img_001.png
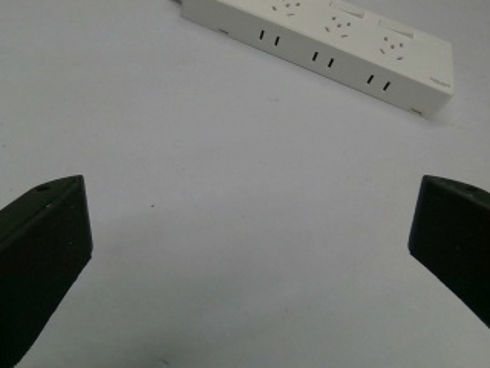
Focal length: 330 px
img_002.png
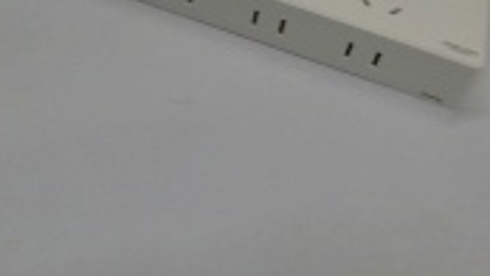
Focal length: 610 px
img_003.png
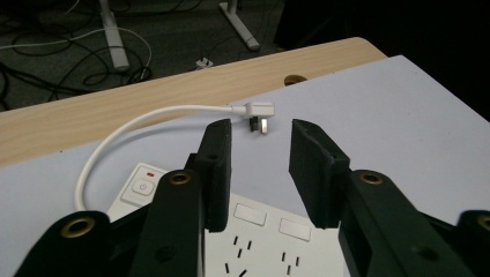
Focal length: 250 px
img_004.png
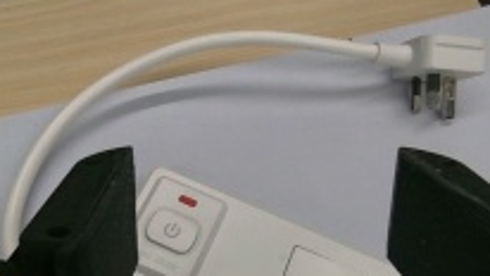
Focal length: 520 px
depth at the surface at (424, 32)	301 millimeters
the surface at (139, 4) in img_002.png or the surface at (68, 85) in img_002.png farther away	the surface at (139, 4) in img_002.png
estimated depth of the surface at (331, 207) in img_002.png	224 millimeters
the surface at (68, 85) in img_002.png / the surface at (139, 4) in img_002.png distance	66 millimeters
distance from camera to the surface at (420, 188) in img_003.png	313 millimeters
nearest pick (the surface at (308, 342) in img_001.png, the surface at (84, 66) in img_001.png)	the surface at (308, 342) in img_001.png
